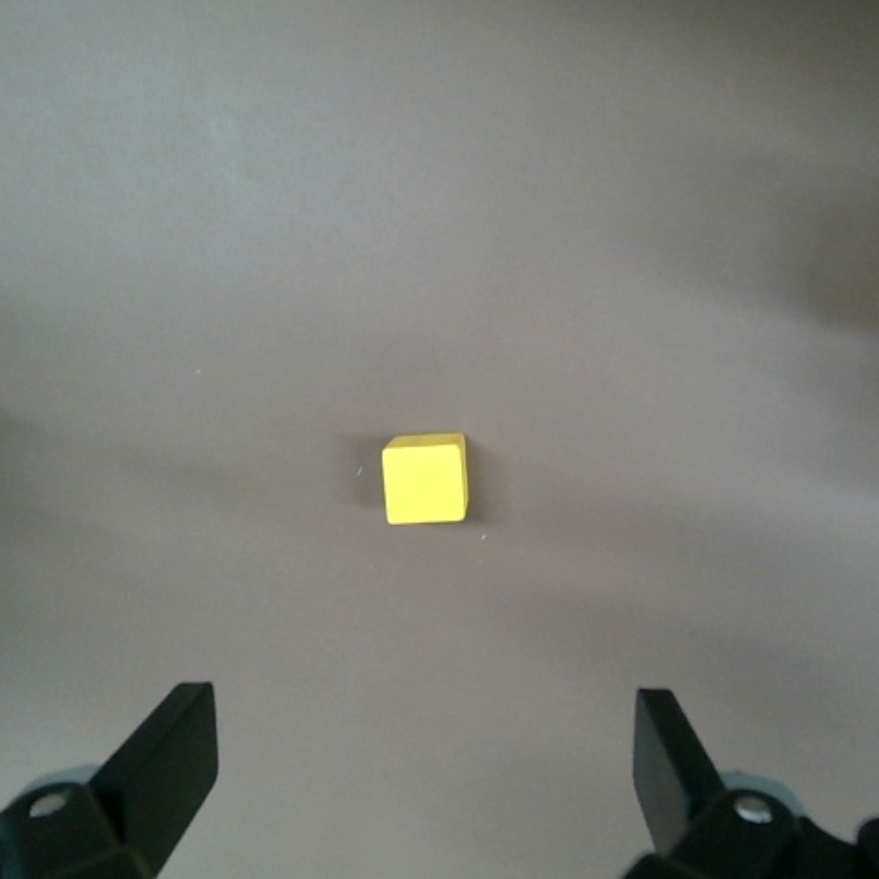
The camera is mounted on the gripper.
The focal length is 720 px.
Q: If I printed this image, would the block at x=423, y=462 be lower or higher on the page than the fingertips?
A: higher
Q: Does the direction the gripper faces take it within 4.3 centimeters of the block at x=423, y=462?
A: yes
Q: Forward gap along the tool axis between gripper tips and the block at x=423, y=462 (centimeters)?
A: roughly 28.7 centimeters
